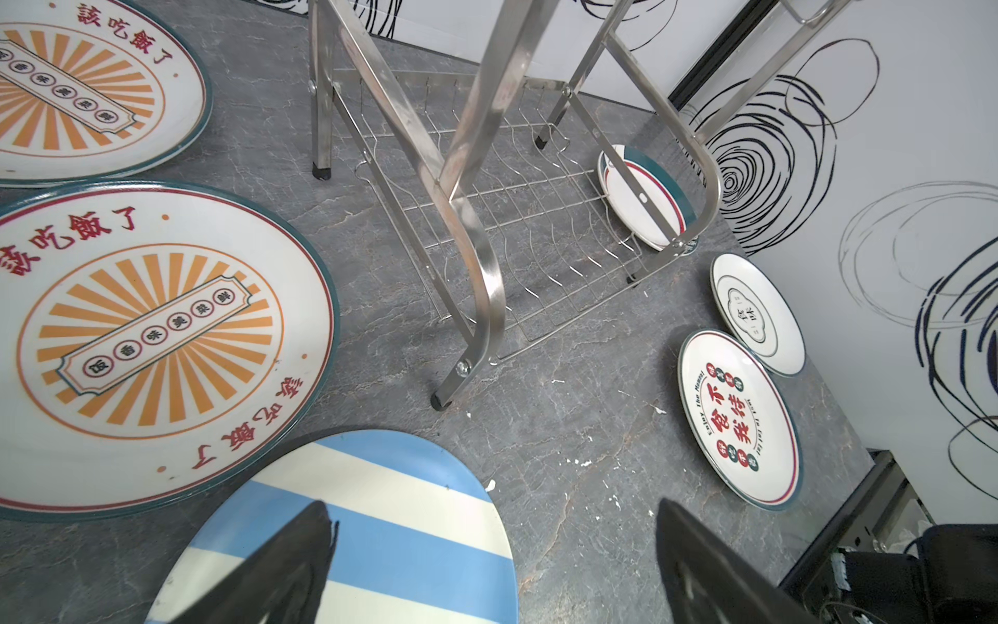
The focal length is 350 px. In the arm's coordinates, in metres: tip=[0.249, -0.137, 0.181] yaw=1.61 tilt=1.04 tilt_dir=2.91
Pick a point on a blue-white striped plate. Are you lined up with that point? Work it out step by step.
Blue-white striped plate: pixel (424, 557)
Spot straight below the gripper: (382, 527)
Gap right in the picture ≈ 0.029 m
Gap up in the picture ≈ -0.017 m
Picture right, in the arm's axes = (cos(yaw), sin(yaw)) = (cos(1.61), sin(1.61)) = (-0.039, 0.999)
Picture up, in the arm's axes = (-sin(yaw), cos(yaw)) = (-0.999, -0.039)
Move = gap right × picture right + gap up × picture up = 0.029 × (-0.039, 0.999) + (-0.017) × (-0.999, -0.039) = (0.016, 0.030) m
Goal = tip + move = (0.249, -0.137) + (0.016, 0.030) = (0.265, -0.107) m
Distance to move = √(0.016² + 0.030²) = 0.034 m
Lined up (within 0.02 m)? 0.034 ≥ 0.02, so no
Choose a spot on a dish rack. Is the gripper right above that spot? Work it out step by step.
Dish rack: pixel (521, 252)
Spot straight below the gripper: (382, 527)
Gap right in the picture ≈ 0.116 m
Gap up in the picture ≈ 0.256 m
Picture right, in the arm's axes = (cos(yaw), sin(yaw)) = (cos(1.61), sin(1.61)) = (-0.039, 0.999)
Picture up, in the arm's axes = (-sin(yaw), cos(yaw)) = (-0.999, -0.039)
Move = gap right × picture right + gap up × picture up = 0.116 × (-0.039, 0.999) + 0.256 × (-0.999, -0.039) = (-0.260, 0.106) m
Goal = tip + move = (0.249, -0.137) + (-0.260, 0.106) = (-0.011, -0.031) m
Distance to move = √((-0.260)² + 0.106²) = 0.281 m
Lined up (within 0.02 m)? 0.281 ≥ 0.02, so no
